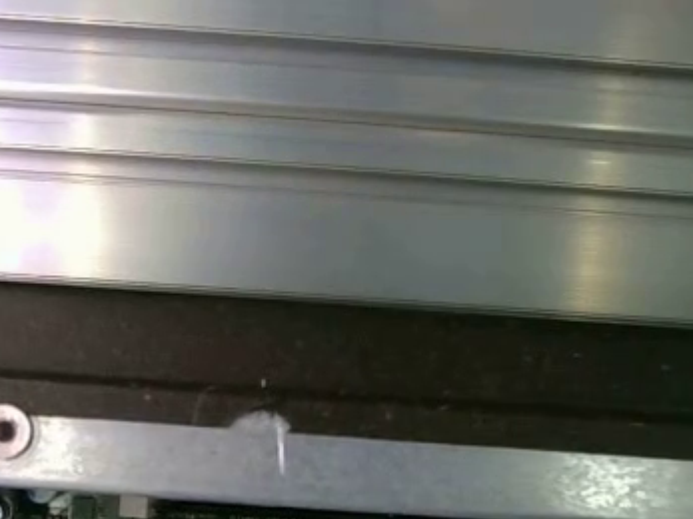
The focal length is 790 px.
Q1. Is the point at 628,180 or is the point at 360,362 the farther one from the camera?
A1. the point at 628,180

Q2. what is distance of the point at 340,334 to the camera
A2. about 0.071 metres

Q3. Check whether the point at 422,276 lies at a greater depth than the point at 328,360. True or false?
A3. true

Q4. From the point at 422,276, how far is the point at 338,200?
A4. about 0.033 metres

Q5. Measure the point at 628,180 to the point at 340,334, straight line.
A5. about 0.195 metres

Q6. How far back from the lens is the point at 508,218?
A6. about 0.242 metres

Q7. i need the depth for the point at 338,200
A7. about 0.239 metres

